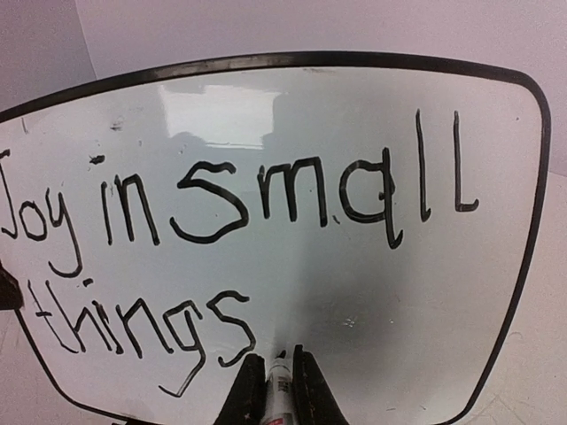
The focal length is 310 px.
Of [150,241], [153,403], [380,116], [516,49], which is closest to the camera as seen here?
[380,116]

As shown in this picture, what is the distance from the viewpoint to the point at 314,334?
12.3 cm

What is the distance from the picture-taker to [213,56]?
1.656 ft

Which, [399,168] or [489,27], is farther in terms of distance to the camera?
[489,27]

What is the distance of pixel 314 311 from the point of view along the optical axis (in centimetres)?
11.9

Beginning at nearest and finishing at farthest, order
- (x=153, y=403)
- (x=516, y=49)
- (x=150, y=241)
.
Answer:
1. (x=150, y=241)
2. (x=153, y=403)
3. (x=516, y=49)

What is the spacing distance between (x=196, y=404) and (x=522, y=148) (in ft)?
0.673

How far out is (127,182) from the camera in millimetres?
109

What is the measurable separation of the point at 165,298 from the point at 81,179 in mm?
63

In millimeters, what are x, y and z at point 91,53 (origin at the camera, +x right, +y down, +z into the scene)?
(-454, -392, 586)

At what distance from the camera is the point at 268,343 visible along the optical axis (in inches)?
4.97

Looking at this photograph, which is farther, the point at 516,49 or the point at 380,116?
the point at 516,49

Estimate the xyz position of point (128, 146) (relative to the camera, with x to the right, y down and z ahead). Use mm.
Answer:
(-56, -25, 105)

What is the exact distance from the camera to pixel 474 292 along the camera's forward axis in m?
0.113

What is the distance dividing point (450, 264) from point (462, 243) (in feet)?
0.033

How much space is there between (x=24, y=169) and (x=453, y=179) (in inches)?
7.36

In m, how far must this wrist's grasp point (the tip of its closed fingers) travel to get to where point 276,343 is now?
0.033

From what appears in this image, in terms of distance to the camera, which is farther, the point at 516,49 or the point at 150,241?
the point at 516,49

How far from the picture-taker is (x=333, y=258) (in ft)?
0.367

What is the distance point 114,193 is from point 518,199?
166mm

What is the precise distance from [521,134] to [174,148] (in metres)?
0.135

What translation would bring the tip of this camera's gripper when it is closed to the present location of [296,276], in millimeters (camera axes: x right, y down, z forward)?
(5, -27, 21)

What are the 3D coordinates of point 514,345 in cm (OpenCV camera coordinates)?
(21.8, 12.1, 20.2)

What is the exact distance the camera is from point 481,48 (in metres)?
0.332

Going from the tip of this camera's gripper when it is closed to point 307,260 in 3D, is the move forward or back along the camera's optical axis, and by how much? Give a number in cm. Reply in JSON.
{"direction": "forward", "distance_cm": 1.9}

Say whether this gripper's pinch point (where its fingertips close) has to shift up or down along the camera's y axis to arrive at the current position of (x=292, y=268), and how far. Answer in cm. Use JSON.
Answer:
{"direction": "up", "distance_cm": 3.0}

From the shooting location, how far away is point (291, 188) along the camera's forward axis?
0.345ft
